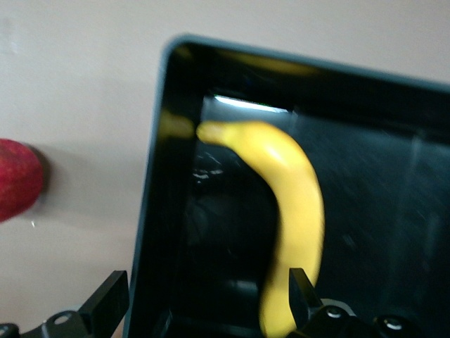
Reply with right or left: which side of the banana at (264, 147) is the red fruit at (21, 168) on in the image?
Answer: left
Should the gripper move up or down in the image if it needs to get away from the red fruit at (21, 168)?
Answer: down
